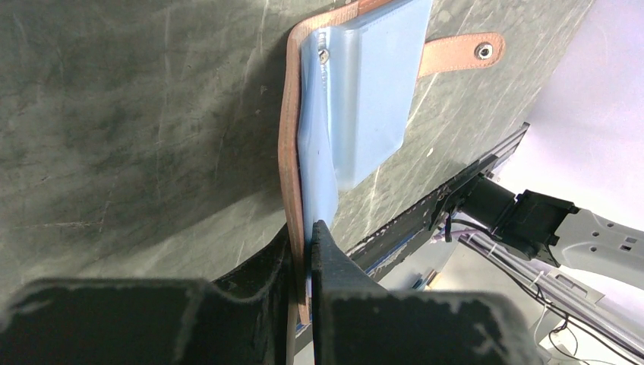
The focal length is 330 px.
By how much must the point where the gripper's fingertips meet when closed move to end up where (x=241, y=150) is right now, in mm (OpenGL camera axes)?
(-27, 32, 13)

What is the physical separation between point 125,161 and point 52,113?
0.079ft

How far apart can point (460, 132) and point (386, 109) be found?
21.0cm

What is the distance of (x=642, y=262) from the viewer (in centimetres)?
32.5

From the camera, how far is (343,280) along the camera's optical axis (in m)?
0.081

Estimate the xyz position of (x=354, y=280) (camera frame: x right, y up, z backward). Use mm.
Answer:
(8, -23, -80)

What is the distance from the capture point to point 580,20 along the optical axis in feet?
1.636

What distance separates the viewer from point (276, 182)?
0.542 feet

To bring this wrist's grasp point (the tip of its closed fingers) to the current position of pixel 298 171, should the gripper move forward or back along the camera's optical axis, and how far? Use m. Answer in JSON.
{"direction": "back", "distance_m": 0.029}

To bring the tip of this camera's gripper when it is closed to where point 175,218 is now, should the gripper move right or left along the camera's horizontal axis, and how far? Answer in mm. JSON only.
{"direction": "left", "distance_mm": 52}

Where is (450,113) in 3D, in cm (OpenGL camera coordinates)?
(11.7, 6.4, -29.5)

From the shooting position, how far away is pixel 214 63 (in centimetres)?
10.7

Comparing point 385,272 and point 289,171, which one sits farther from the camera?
point 385,272

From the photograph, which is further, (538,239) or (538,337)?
(538,337)

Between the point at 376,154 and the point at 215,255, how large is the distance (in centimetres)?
10.5

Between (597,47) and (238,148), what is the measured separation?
2.317 feet

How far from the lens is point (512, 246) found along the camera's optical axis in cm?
43.1

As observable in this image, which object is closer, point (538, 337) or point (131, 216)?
point (131, 216)

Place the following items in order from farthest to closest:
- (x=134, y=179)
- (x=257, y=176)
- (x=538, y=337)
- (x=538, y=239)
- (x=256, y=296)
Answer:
1. (x=538, y=337)
2. (x=538, y=239)
3. (x=257, y=176)
4. (x=134, y=179)
5. (x=256, y=296)

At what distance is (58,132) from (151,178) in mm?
31

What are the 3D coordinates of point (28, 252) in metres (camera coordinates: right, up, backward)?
(-0.087, -0.020, -0.096)

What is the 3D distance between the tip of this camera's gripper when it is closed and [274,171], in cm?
3.1

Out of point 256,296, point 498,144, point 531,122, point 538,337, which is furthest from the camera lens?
point 538,337

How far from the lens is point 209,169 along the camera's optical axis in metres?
0.130

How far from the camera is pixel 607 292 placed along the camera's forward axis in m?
0.701

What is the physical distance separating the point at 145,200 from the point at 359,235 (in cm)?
20.8

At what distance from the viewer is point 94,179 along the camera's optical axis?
0.099 meters
